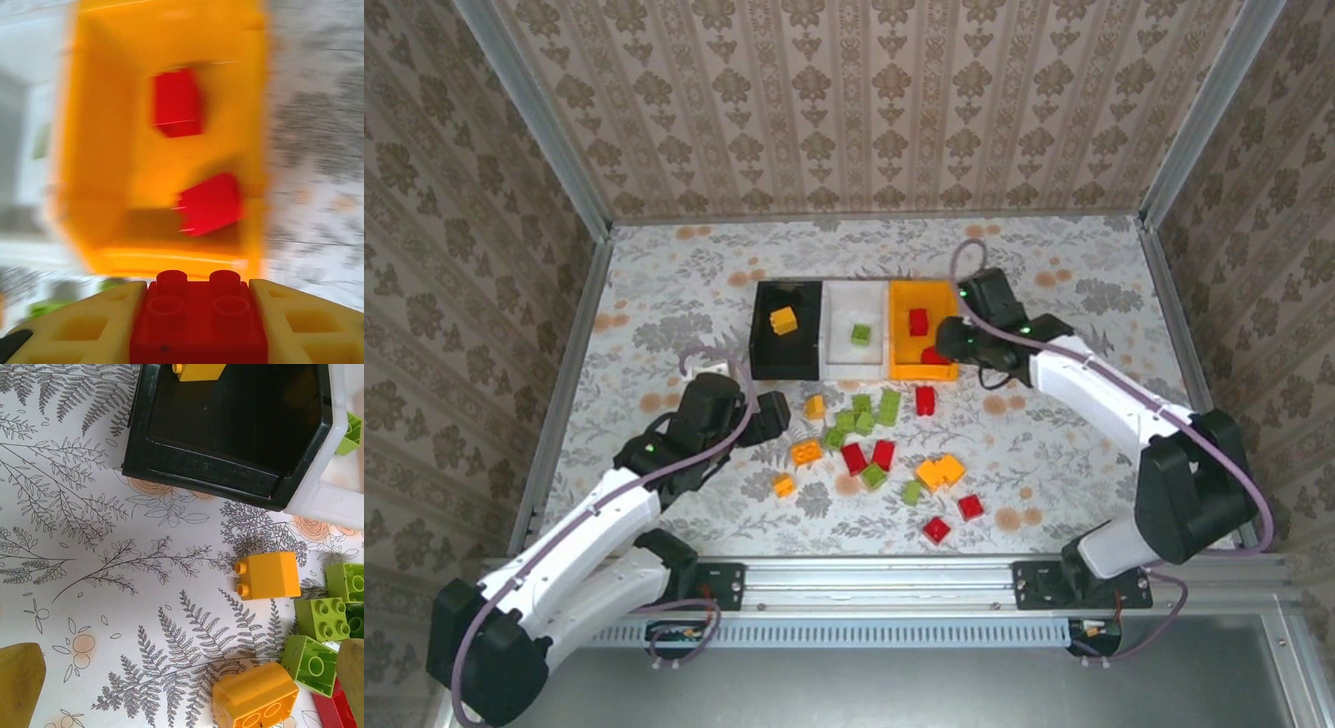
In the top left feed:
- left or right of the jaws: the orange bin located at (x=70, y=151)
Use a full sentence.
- Relative to the end effector, the orange bin located at (x=70, y=151) falls on the left.
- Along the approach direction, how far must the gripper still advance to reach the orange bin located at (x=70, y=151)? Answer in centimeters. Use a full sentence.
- Only counting the approach direction, the orange bin located at (x=70, y=151) is forward of the fingertip plane by 9.8 centimeters.
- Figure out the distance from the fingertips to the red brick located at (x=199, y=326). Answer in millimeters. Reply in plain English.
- Straight-line range from the fingertips to the red brick located at (x=199, y=326): 21 millimeters.
